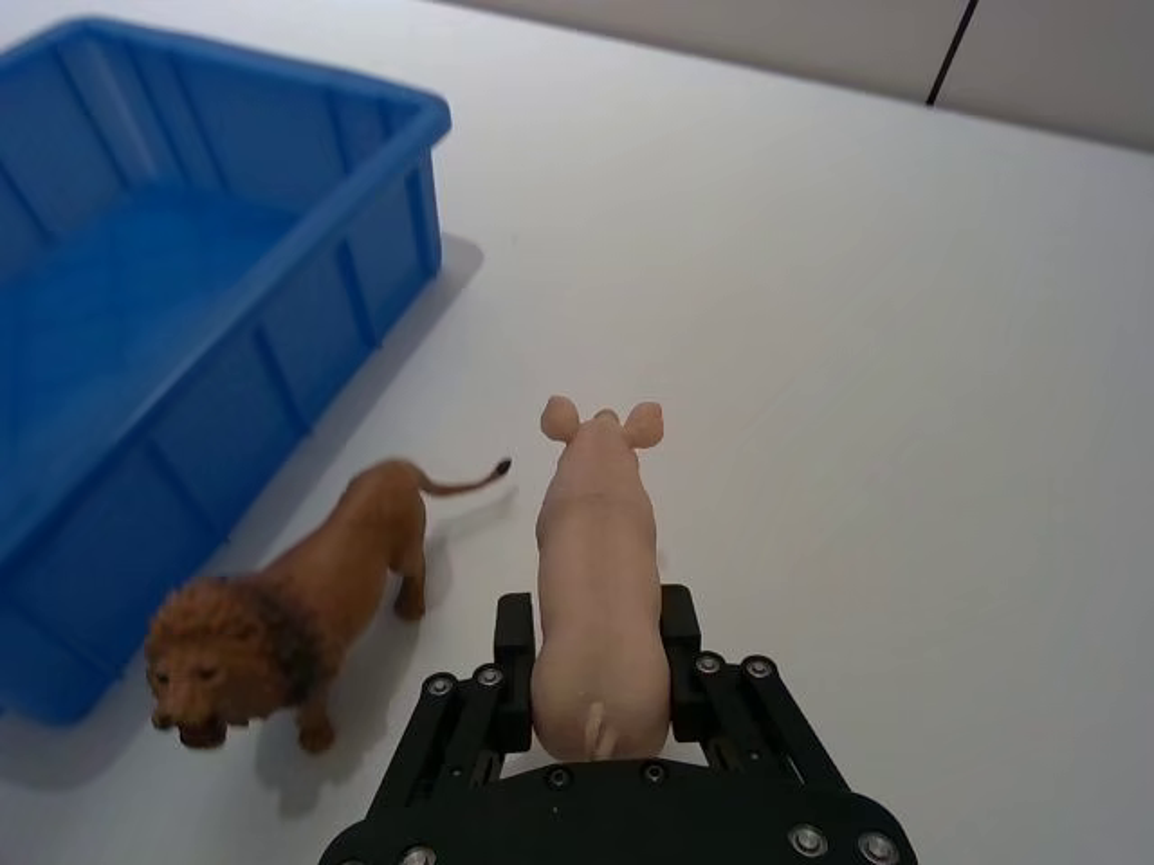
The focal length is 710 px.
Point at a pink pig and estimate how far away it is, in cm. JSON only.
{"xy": [603, 667], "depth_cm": 14.2}
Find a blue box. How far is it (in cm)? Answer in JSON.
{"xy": [219, 211], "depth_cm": 32.6}
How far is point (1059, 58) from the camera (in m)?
0.381
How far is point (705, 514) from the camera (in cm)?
23.9
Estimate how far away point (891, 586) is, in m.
0.224
